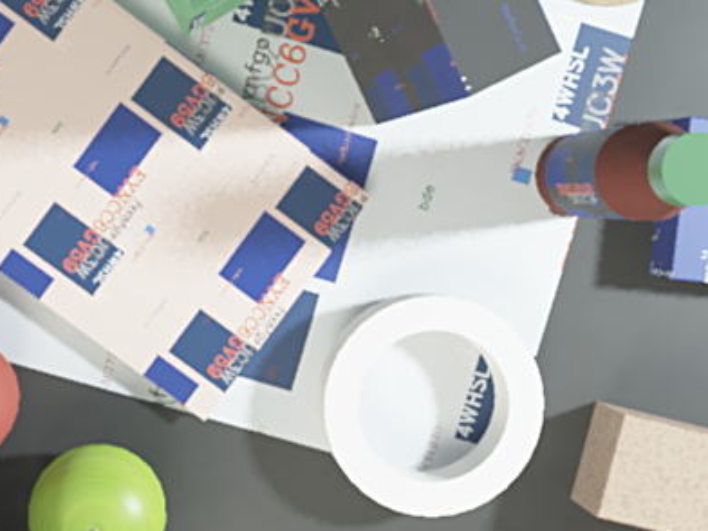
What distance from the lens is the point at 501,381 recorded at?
0.590 metres

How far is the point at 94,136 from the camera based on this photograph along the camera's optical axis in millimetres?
551

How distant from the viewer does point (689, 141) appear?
0.475 meters

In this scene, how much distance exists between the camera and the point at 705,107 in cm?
61.6

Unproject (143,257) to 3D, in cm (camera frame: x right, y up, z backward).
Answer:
(-10.4, 0.4, -55.8)

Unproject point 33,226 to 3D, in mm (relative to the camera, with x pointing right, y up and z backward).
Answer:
(-156, 19, -548)

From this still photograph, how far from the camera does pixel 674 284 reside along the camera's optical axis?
619 mm

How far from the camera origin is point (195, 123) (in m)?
0.559

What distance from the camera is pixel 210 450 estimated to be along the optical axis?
58.1 cm

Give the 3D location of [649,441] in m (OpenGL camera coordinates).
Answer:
(0.143, -0.086, -0.584)

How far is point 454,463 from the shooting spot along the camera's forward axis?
1.977 ft

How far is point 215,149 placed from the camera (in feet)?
1.843
